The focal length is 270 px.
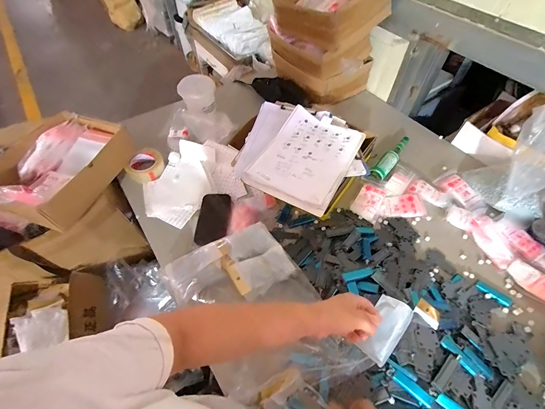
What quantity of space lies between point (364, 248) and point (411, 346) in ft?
0.73

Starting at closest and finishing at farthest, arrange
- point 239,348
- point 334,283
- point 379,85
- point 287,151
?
point 239,348, point 334,283, point 287,151, point 379,85

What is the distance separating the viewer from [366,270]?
0.59m

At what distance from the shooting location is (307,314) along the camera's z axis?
1.323 ft

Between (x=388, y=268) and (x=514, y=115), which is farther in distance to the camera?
(x=514, y=115)

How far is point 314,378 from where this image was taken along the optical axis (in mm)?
530

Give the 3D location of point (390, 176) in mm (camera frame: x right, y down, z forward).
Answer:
(366, -86, 843)

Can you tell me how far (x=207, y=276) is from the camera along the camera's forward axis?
0.59m

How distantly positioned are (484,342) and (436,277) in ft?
0.50

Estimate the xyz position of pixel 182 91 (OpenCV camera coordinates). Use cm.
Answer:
(-28.2, -35.3, 85.0)

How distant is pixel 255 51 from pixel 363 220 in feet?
3.28

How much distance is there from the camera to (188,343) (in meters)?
0.36

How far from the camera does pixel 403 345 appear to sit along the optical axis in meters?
0.51

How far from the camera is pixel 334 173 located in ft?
2.28

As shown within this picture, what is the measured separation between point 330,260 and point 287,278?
10.6 cm

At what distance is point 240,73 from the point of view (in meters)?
1.33

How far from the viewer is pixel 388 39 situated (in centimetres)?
97.3

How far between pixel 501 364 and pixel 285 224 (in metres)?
0.54

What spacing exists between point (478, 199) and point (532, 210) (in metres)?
0.12

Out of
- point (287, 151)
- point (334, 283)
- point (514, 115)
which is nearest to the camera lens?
point (334, 283)

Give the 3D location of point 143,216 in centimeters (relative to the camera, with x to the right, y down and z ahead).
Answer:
(-36.0, 3.3, 75.8)

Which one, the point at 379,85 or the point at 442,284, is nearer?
the point at 442,284
